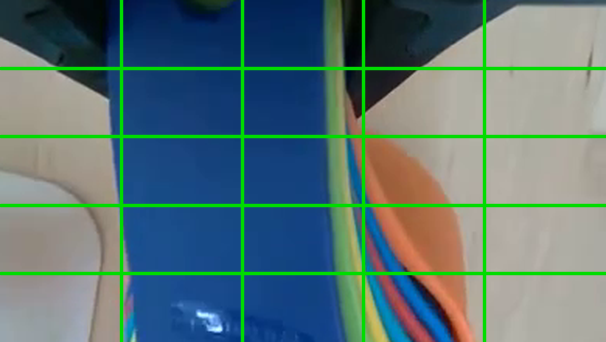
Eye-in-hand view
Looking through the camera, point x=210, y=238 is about 7.6 centimeters away.
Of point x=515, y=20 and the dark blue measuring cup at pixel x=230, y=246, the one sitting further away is point x=515, y=20.
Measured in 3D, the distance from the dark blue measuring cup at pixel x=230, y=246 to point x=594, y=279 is 15.6 centimeters.
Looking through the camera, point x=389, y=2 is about 5.8 centimeters away.
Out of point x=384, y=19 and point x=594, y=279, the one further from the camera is point x=594, y=279.
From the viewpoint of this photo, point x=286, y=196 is 7.2 centimeters away.
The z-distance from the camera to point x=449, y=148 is 17.4 centimeters.
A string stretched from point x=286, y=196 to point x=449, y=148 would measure 11.5 centimeters.
